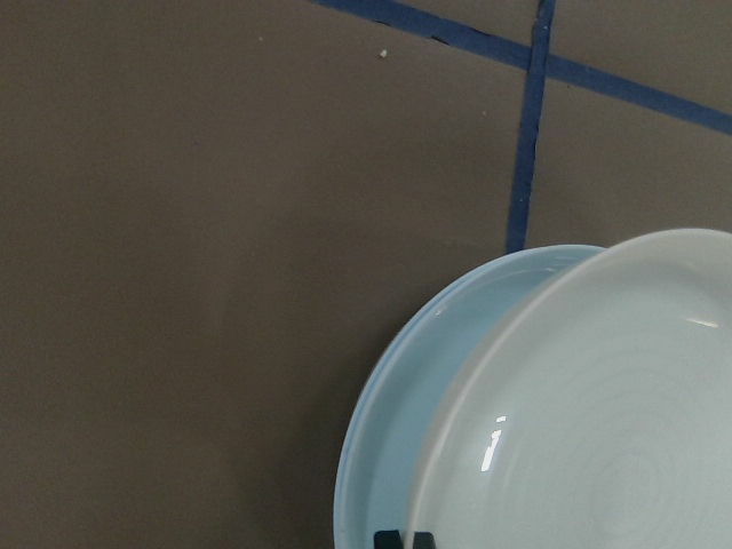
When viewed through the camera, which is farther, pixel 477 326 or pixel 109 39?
pixel 477 326

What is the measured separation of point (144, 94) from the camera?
0.583 feet

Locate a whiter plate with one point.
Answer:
(595, 423)

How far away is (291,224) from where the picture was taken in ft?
0.644

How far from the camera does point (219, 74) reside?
0.186 m

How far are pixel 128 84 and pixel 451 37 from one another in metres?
0.124

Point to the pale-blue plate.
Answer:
[390,456]

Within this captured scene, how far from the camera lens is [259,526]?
195 mm

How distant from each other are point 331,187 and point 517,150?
8.5cm

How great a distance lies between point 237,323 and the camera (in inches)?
7.51

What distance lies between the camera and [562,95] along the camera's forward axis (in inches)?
9.33

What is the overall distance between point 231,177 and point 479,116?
0.105 metres

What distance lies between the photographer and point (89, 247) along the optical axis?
6.82 inches

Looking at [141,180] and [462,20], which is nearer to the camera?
[141,180]

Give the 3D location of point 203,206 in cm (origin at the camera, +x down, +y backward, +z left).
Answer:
(-2.7, -18.5, 5.6)

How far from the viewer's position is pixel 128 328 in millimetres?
178

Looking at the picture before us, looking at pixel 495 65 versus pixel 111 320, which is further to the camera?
pixel 495 65

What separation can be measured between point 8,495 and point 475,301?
169 mm

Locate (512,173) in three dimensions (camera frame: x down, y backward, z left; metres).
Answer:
(-0.047, -0.230, -0.063)
